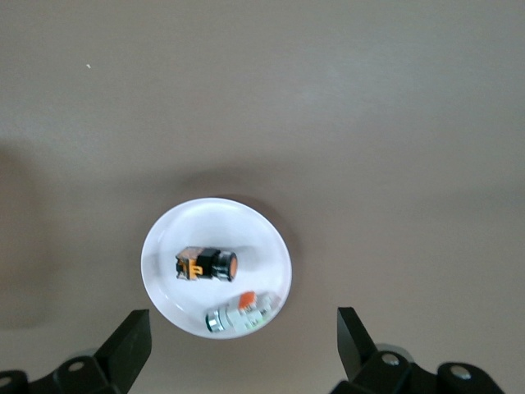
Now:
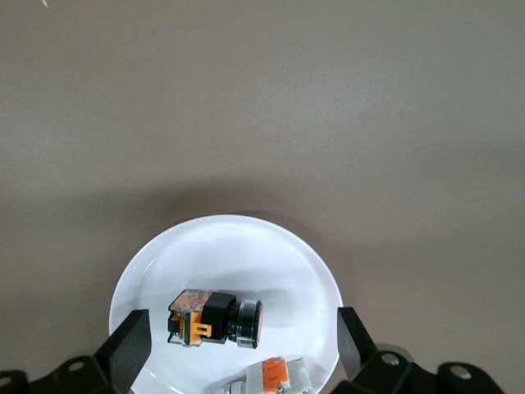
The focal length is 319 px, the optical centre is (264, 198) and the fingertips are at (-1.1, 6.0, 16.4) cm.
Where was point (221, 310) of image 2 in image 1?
[208, 258]
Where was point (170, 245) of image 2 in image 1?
[176, 218]
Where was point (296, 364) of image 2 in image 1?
[263, 295]
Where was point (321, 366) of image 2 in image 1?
[280, 297]
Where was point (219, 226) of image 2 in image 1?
[208, 205]
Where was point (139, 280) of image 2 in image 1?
[158, 240]
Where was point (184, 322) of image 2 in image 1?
[186, 265]
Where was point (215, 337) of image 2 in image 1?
[205, 275]
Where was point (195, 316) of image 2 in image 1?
[192, 261]
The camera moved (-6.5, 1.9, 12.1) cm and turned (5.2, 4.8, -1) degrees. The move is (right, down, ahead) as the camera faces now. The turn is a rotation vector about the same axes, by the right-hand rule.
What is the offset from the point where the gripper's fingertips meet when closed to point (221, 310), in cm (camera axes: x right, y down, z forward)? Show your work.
Same point in image 1: (208, 258)
Lens distortion: small
Corrected for the turn = (208, 258) rotated by (-5.2, -4.8, 1) degrees = (177, 289)
Parallax in x = 177 - 221 = -44 px
Pixels from centre = 177 - 264 = -87 px
Depth = (focal length * move right - pixels from centre * move ahead) / parallax = (319 * (-6.5) - (-87) * 12.1) / (-44) = (-2073.5 - (-1052.7)) / (-44) = -1020.8 / (-44) = 23.2 cm
Right of the camera = (x - centre x) * depth / focal length = (221 - 264) * 23.2 / 319 = -3.1 cm
Down from the camera = (y - centre y) * depth / focal length = (310 - 198) * 23.2 / 319 = 8.1 cm
From the fingertips = (right, down, depth) - fingertips = (-3.1, 8.1, 23.2) - (-1.1, 6.0, 16.4) = (-2.0, 2.1, 6.8) cm
Would the fingertips close on that exact spot? no
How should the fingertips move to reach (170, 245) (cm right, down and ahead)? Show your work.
Same point in image 1: (176, 218)
Lens distortion: small
Corrected for the turn = (176, 218) rotated by (-5.2, -4.8, 1) degrees = (145, 246)
Parallax in x = 145 - 170 = -25 px
Pixels from centre = 145 - 264 = -119 px
Depth = (focal length * move right - pixels from centre * move ahead) / parallax = (319 * (-6.5) - (-119) * 12.1) / (-25) = (-2073.5 - (-1439.9)) / (-25) = -633.6 / (-25) = 25.3 cm
Right of the camera = (x - centre x) * depth / focal length = (170 - 264) * 25.3 / 319 = -7.5 cm
Down from the camera = (y - centre y) * depth / focal length = (245 - 198) * 25.3 / 319 = 3.7 cm
From the fingertips = (right, down, depth) - fingertips = (-7.5, 3.7, 25.3) - (-1.1, 6.0, 16.4) = (-6.4, -2.3, 8.9) cm
Would the fingertips close on that exact spot? no
